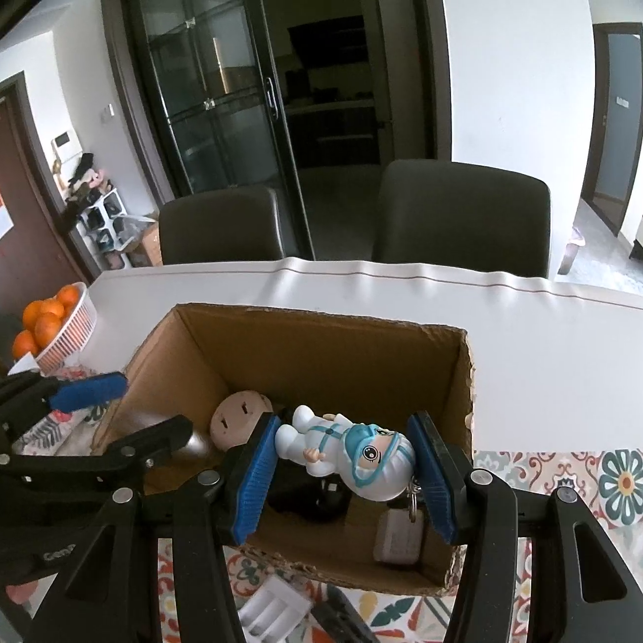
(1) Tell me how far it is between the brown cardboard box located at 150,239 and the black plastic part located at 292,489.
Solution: About 180.4 centimetres
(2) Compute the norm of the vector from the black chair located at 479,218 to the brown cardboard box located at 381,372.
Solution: About 49.1 centimetres
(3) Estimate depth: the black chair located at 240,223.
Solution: About 56.3 centimetres
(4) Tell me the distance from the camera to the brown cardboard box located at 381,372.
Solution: About 22.3 centimetres
